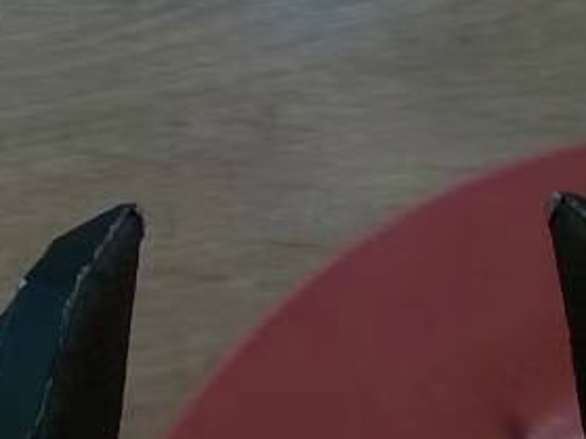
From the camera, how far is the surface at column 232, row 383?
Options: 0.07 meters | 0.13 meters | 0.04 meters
0.13 meters
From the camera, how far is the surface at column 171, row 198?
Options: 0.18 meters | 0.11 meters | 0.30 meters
0.18 meters
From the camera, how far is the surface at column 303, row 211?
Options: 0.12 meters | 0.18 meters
0.18 meters
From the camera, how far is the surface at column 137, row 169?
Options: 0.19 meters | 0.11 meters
0.19 meters
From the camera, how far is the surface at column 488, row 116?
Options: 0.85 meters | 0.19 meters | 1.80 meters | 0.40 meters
0.19 meters
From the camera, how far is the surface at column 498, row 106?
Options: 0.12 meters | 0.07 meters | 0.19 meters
0.19 meters
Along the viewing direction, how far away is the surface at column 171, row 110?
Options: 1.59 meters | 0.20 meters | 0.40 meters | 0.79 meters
0.20 meters
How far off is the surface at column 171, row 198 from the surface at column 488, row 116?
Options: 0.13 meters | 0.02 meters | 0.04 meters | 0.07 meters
0.07 meters
